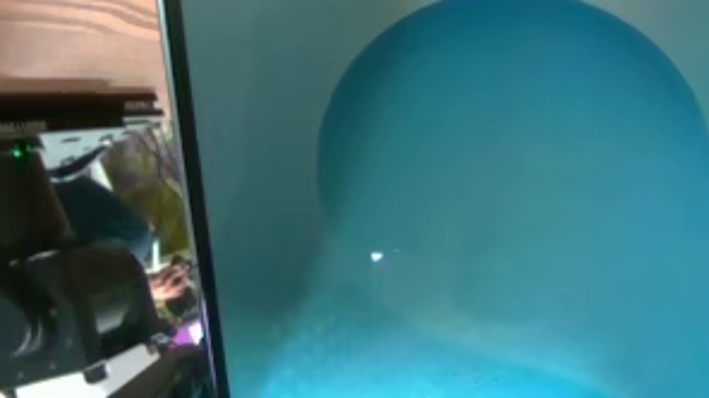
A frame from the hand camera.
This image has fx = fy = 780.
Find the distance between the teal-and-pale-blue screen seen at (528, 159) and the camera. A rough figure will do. around 77mm
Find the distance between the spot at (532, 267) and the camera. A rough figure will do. around 82mm
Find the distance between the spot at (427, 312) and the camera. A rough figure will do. around 87mm
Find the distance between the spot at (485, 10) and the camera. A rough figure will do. around 71mm
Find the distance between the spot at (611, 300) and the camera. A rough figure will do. around 82mm
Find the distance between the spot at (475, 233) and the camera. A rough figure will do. around 81mm
